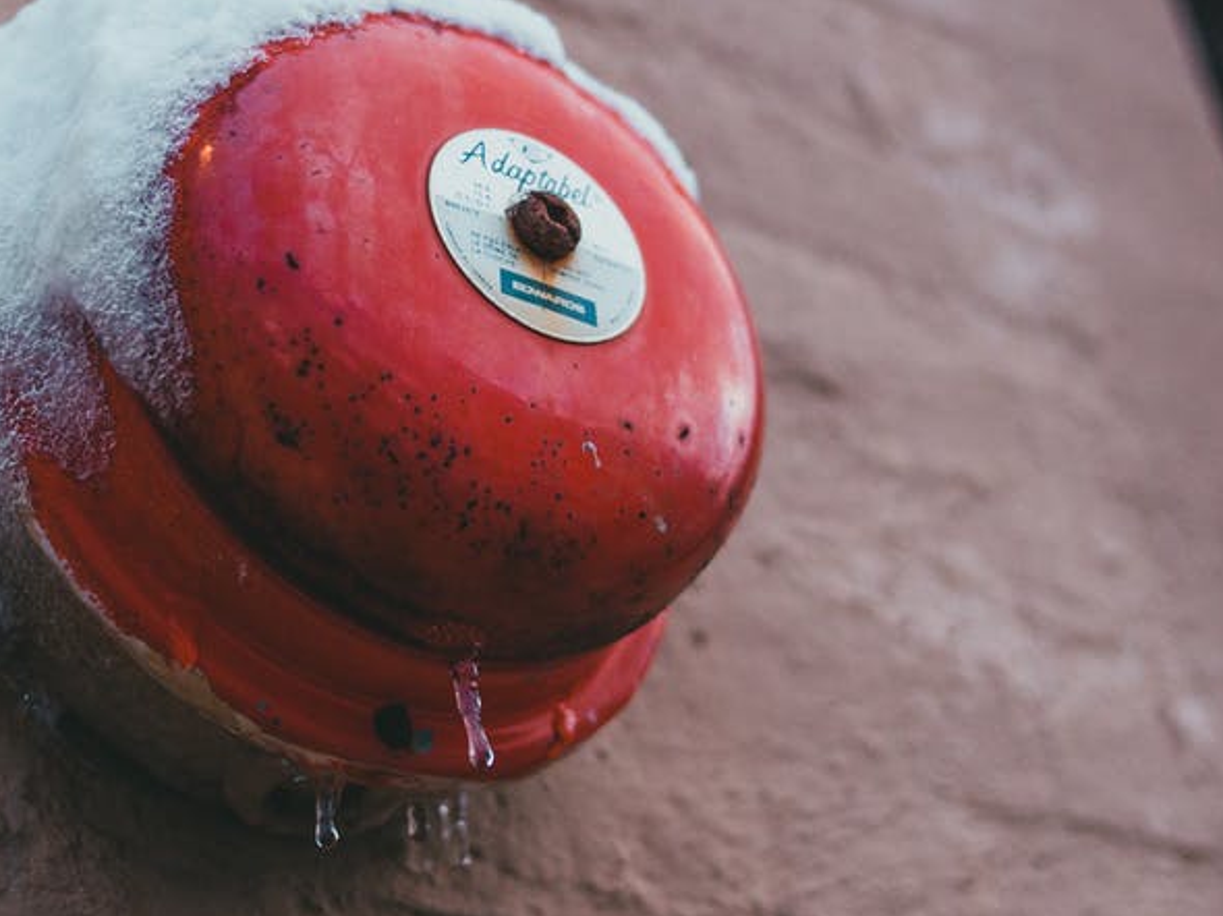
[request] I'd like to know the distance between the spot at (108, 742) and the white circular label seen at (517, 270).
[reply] Estimated: 14.1 cm.
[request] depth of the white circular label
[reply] About 50.4 cm.
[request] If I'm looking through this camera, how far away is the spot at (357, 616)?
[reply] 49.3 cm.
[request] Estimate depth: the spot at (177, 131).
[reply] Somewhere near 50.9 cm.
